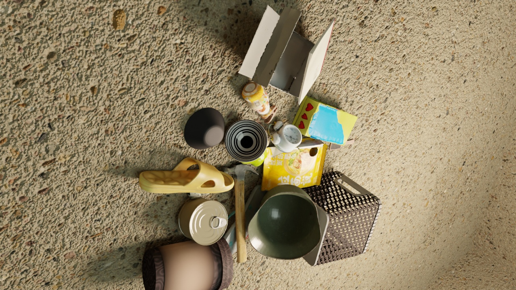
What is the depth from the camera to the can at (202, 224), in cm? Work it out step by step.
Opposite edges: (177, 221), (227, 221)
Actual size across the view ≈ 14.5 cm
Size in pixels = 227 − 177 = 50 px
Focal length ≈ 370 px
Distance = focal length × actual size ÷ size in pixels = 370 × 14.5 ÷ 50 = 107.3 cm
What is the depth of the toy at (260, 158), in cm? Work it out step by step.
Opposite edges: (267, 135), (241, 162)
Actual size across the view ≈ 11.5 cm
Size in pixels = √((267 − 241)² + (162 − 135)²) = 37 px
Distance = focal length × actual size ÷ size in pixels = 370 × 11.5 ÷ 37 = 115.0 cm
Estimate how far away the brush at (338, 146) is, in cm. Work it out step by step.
Opposite edges: (328, 147), (354, 141)
Actual size across the view ≈ 10.1 cm
Size in pixels = √((354 − 328)² + (147 − 141)²) = 27 px
Distance = focal length × actual size ÷ size in pixels = 370 × 10.1 ÷ 27 = 138.4 cm
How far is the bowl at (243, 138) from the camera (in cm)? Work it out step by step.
Opposite edges: (224, 140), (268, 140)
Actual size across the view ≈ 12.6 cm
Size in pixels = 268 − 224 = 44 px
Distance = focal length × actual size ÷ size in pixels = 370 × 12.6 ÷ 44 = 106.0 cm
